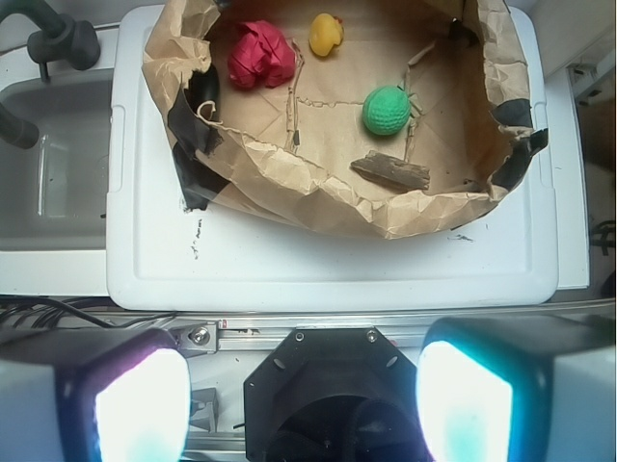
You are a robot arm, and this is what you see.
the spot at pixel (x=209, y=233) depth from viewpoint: 287 mm
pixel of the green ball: (x=387, y=110)
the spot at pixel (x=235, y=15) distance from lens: 285 mm
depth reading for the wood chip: 272 mm
